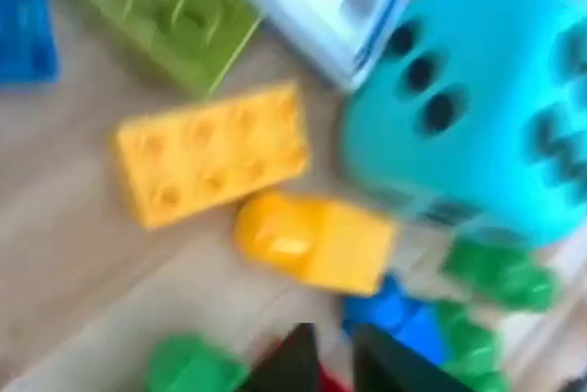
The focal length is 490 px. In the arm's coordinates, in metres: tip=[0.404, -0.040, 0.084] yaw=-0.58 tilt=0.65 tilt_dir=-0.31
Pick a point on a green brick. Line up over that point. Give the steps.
Green brick: pixel (188, 24)
Where the gripper would land: (179, 276)
Error right in the image ≈ -0.004 m
Error up in the image ≈ 0.081 m
Image right, in the arm's axes = (cos(yaw), sin(yaw)) = (cos(-0.58), sin(-0.58)) = (0.836, -0.548)
Image up, in the arm's axes = (-sin(yaw), cos(yaw)) = (0.548, 0.836)
Move = error right * image right + error up * image up = -0.004 * (0.836, -0.548) + 0.081 * (0.548, 0.836) = (0.041, 0.070) m
New position = tip + move = (0.404, -0.040) + (0.041, 0.070) = (0.445, 0.030) m
Distance to move = sqrt(0.041^2 + 0.070^2) = 0.081 m
Lined up to begin with (within 0.02 m)? 0.081 >= 0.02, so no
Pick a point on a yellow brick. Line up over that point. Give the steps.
Yellow brick: pixel (210, 152)
Where the gripper would land: (179, 276)
Error right in the image ≈ 0.003 m
Error up in the image ≈ 0.044 m
Image right, in the arm's axes = (cos(yaw), sin(yaw)) = (cos(-0.58), sin(-0.58)) = (0.836, -0.548)
Image up, in the arm's axes = (-sin(yaw), cos(yaw)) = (0.548, 0.836)
Move = error right * image right + error up * image up = 0.003 * (0.836, -0.548) + 0.044 * (0.548, 0.836) = (0.027, 0.035) m
New position = tip + move = (0.404, -0.040) + (0.027, 0.035) = (0.431, -0.005) m
Distance to move = sqrt(0.027^2 + 0.035^2) = 0.044 m
Lined up to begin with (within 0.02 m)? 0.044 >= 0.02, so no
